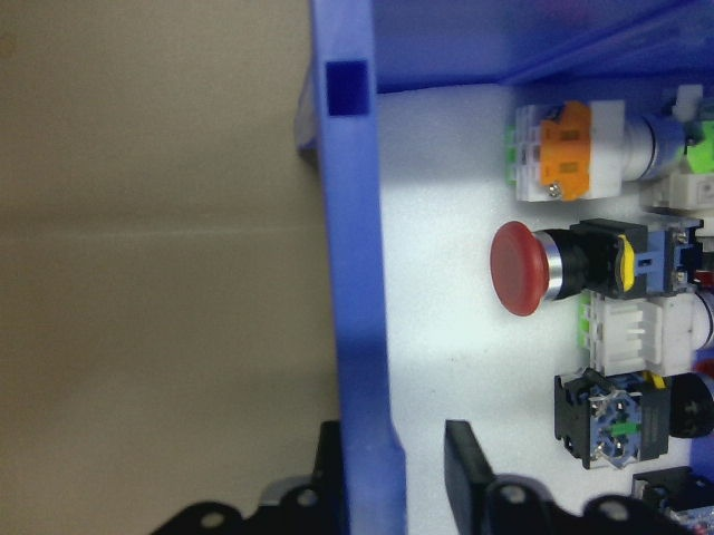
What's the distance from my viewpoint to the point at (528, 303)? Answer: 20.3 cm.
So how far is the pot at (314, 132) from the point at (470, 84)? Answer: Not in view.
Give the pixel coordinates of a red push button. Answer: (524, 269)
